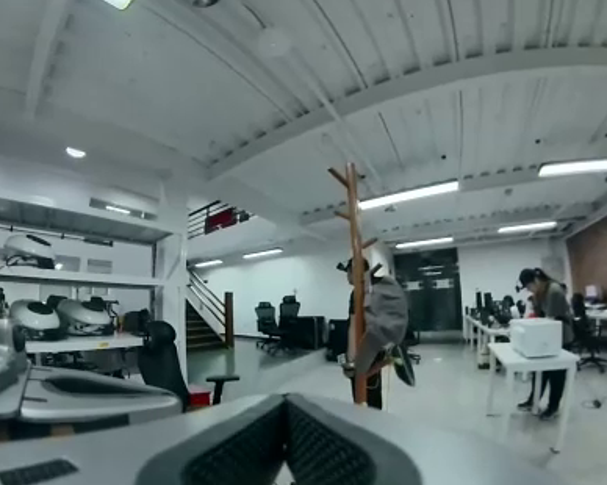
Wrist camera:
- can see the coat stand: true
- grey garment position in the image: (387,313)
